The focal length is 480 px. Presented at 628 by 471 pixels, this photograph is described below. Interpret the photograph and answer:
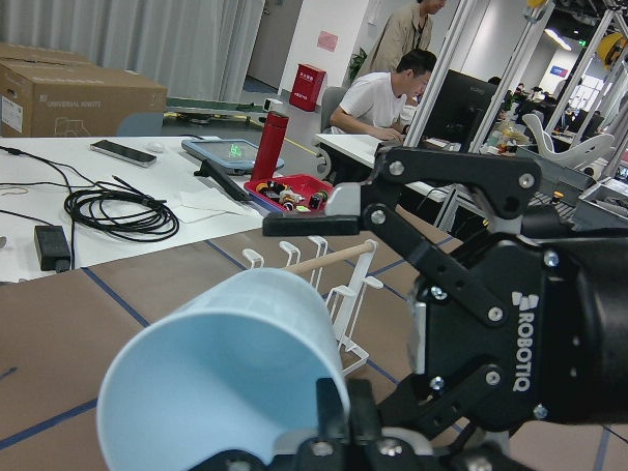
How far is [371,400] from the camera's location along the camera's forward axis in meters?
0.142

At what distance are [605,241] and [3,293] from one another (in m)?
0.680

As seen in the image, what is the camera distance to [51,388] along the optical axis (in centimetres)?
52.2

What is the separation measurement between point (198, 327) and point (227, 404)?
0.033 m

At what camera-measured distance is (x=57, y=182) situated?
1086 millimetres

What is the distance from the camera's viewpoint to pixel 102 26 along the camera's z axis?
3531 mm

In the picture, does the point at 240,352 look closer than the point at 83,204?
Yes

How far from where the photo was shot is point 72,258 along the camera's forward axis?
2.776ft

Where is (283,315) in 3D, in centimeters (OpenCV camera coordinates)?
(-1.0, 2.5, 15.3)

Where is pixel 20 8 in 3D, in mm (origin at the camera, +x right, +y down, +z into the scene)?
(-1887, -1459, 3069)

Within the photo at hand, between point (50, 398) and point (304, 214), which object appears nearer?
point (304, 214)

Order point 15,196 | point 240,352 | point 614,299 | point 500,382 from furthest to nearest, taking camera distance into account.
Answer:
point 15,196 > point 240,352 > point 500,382 > point 614,299

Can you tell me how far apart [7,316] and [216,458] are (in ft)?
1.981

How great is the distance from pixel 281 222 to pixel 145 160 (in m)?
1.246

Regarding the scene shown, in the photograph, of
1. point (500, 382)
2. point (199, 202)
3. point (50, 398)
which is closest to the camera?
point (500, 382)

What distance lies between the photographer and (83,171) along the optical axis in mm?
1179

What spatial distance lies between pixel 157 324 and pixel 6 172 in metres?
1.110

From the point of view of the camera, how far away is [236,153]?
5.055 feet

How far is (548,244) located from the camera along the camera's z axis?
189 millimetres

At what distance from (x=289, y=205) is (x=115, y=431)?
3.830ft

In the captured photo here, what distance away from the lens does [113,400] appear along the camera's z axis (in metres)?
0.155

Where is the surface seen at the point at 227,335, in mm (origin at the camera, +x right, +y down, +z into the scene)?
(-38, 44, 211)

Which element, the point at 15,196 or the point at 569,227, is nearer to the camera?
the point at 569,227
